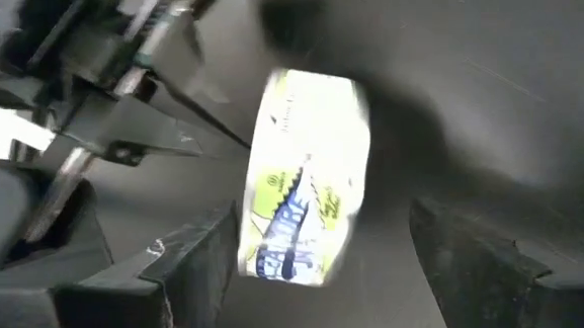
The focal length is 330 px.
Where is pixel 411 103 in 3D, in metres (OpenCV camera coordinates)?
(0.056, -0.028, 0.154)

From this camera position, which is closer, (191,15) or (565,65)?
(565,65)

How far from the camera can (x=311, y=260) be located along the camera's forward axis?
0.105 m

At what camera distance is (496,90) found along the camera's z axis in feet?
0.430

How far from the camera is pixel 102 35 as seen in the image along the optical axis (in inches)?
5.52

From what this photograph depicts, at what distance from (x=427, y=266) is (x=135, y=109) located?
0.132 meters

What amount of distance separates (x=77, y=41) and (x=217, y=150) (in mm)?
73

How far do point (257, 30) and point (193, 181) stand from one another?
0.128 metres

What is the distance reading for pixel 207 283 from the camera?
0.257 ft

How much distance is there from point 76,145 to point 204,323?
0.369 ft

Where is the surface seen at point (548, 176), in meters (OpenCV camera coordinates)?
(0.097, 0.005, 0.122)

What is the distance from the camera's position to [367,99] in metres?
0.168

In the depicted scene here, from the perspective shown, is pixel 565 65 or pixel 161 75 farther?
pixel 161 75

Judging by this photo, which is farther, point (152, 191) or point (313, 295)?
point (152, 191)

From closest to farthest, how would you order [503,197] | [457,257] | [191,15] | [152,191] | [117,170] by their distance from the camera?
[457,257] → [503,197] → [191,15] → [152,191] → [117,170]

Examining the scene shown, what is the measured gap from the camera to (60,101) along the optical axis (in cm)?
14.3

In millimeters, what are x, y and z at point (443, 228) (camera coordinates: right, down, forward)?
(40, 17, 85)

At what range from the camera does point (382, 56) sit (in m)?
0.162

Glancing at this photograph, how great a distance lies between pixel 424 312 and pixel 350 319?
4.3cm

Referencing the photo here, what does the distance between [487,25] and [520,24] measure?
0.039 feet

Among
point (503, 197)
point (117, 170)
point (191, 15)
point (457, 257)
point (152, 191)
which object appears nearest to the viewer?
point (457, 257)

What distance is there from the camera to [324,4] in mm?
182

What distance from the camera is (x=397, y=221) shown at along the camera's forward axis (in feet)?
0.529
